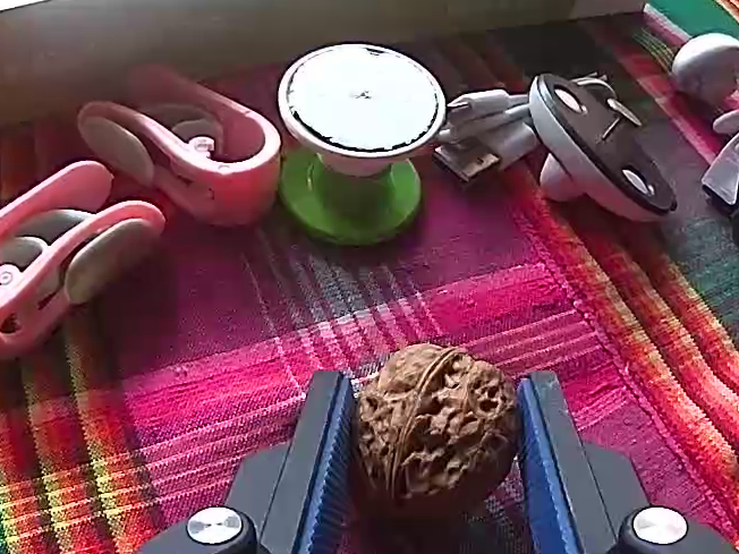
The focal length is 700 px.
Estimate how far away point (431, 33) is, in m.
0.208
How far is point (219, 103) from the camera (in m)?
0.153
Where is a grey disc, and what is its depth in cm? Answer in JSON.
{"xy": [602, 161], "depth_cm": 15.5}
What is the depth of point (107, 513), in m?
0.107
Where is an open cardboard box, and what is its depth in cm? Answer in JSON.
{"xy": [262, 2], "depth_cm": 17.2}
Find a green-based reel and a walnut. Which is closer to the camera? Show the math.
Green-based reel: pixel (363, 138), depth ≈ 13.4 cm
Walnut: pixel (432, 427), depth ≈ 10.7 cm
Depths: 10.7 < 13.4
Answer: walnut
